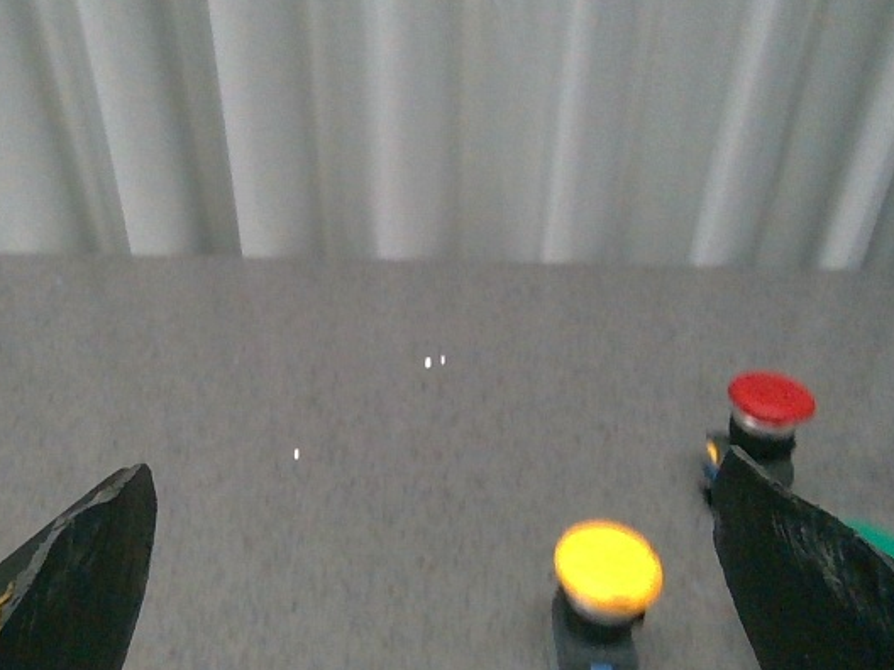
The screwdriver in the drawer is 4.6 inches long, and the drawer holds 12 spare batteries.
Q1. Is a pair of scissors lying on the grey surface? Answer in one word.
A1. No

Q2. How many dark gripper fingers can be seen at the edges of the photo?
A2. There are two dark gripper fingers.

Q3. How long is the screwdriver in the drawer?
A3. 4.6 inches

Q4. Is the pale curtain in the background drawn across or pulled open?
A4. Drawn across

Q5. Which of the two, the red button at [769, 415] or the yellow button at [605, 601], is closer to the fingers of the gripper?
A5. The yellow button.

